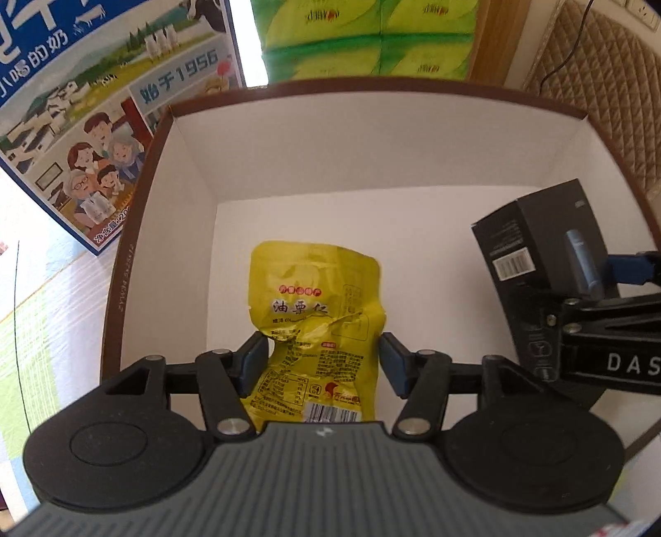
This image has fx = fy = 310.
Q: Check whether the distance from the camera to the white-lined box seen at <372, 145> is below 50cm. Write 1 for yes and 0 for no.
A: 1
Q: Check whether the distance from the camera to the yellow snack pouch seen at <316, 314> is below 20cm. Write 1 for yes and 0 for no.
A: 1
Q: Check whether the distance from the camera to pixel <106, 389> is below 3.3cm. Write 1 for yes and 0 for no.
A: 0
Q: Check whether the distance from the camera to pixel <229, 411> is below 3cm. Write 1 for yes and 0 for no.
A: 0
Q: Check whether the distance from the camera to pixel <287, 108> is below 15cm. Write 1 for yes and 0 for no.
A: 0
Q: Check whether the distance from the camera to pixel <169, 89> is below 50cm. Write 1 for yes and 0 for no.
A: 1
